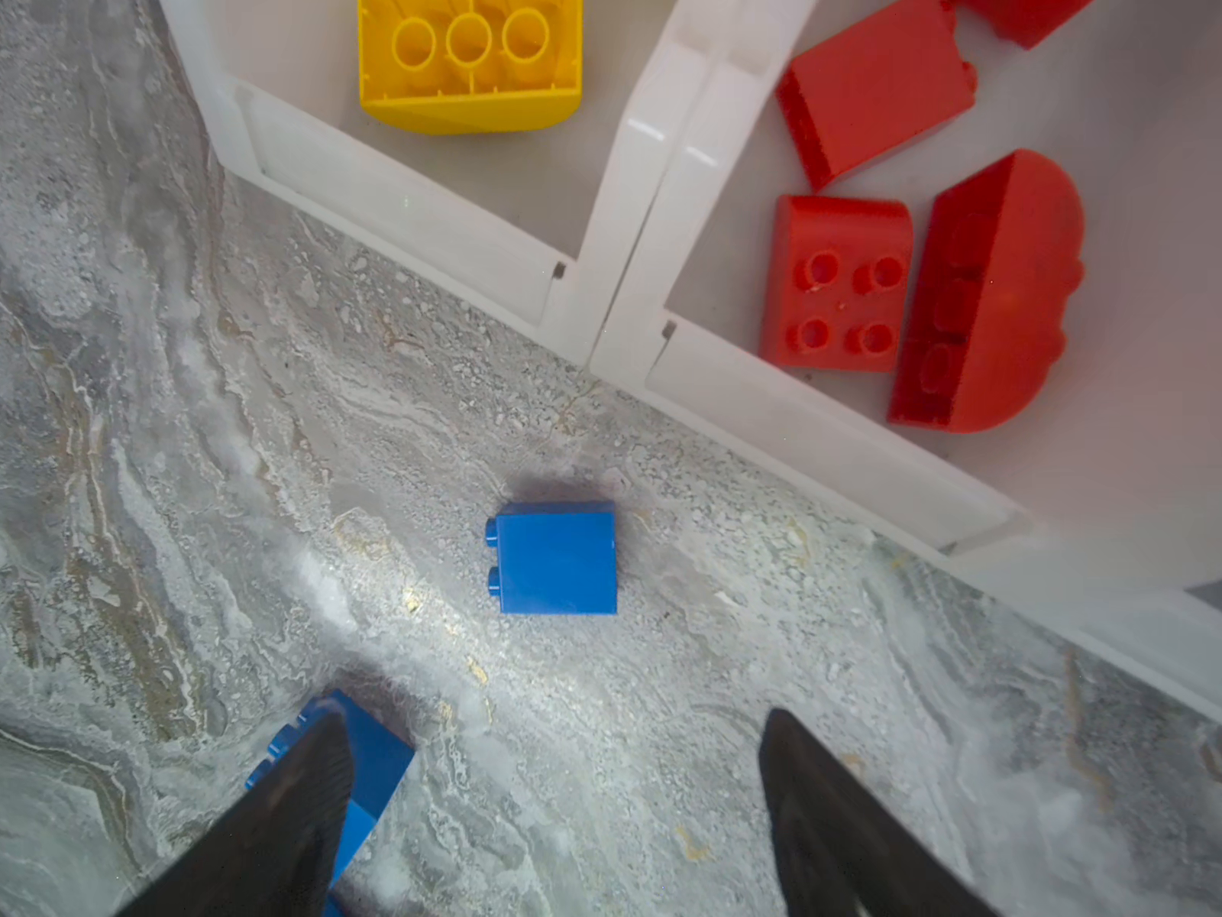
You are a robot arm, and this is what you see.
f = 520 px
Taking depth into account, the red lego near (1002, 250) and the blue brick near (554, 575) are 142 mm apart.
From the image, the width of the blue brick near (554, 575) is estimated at 38 mm.
